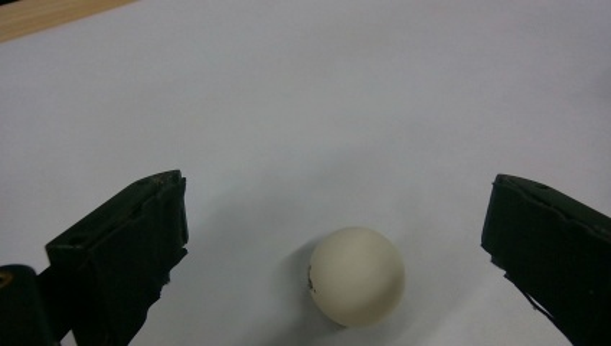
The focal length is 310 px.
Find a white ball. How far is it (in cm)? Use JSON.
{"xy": [356, 276], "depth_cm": 11.8}
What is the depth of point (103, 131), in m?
0.192
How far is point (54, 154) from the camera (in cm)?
18.1
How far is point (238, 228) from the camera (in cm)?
16.3
